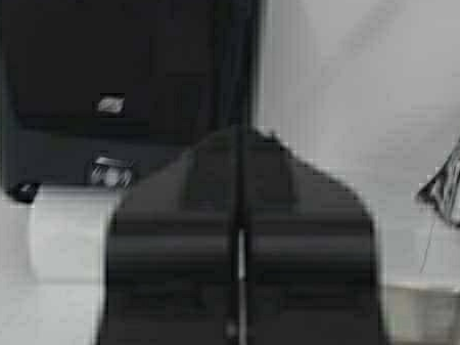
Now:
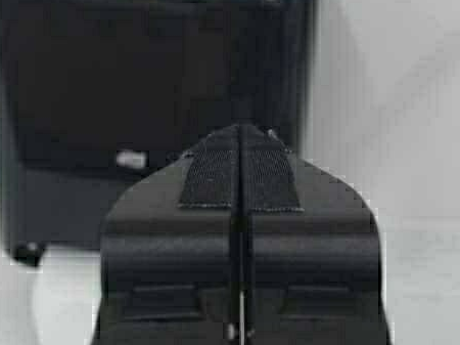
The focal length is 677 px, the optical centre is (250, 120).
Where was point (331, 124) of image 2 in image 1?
[285, 81]
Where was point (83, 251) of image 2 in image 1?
[72, 189]
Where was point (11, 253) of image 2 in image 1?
[10, 193]
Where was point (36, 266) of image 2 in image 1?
[28, 202]
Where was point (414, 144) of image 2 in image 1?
[356, 98]
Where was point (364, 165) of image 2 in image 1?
[314, 116]
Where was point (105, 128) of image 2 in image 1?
[90, 79]
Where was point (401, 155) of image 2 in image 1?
[345, 107]
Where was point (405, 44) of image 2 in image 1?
[346, 10]
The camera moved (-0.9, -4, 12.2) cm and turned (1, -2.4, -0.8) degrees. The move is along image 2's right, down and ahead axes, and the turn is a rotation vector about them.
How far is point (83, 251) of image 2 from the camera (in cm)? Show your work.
In image 1: (72, 189)
Lens distortion: small
Without the rotation = (72, 189) rotated by (-1, 2.4, 0.8) degrees = (101, 198)
Shift in y = 198 - 251 = -53 px
Pixels from centre = 198 - 120 = 78 px
Depth = (focal length * move down - pixels from centre * move ahead) / shift = (677 * (-4) - 78 * 12.2) / (-53) = (-2708 - 951.6) / (-53) = -3659.6 / (-53) = 69.0 cm
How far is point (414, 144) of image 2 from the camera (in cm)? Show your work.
In image 1: (356, 98)
Lens distortion: small
Without the rotation = (356, 98) rotated by (-1, 2.4, 0.8) degrees = (385, 111)
Shift in y = 111 - 144 = -33 px
Pixels from centre = 111 - 120 = -9 px
Depth = (focal length * move down - pixels from centre * move ahead) / shift = (677 * (-4) - (-9) * 12.2) / (-33) = (-2708 - (-109.8)) / (-33) = -2598.2 / (-33) = 78.7 cm
